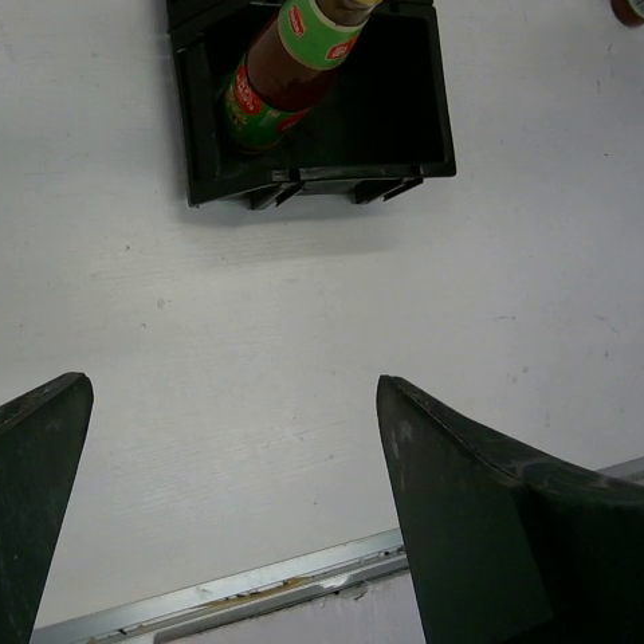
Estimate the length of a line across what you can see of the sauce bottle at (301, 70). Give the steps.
Physical span ≈ 5.0 cm
Edge pixels: (253, 40), (329, 87)
Span in pixels = √((329 − 253)² + (87 − 40)²) = 89 px
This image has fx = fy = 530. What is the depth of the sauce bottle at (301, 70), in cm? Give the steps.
Depth = focal length × physical span ÷ span in pixels = 530 × 5.0 ÷ 89 = 29.8 cm
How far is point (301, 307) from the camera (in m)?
0.408
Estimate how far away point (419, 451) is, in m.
0.112
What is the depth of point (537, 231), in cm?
48.2
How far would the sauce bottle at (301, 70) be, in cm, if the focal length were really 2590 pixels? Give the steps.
Depth = focal length × physical span ÷ span in pixels = 2590 × 5.0 ÷ 89 = 145.5 cm
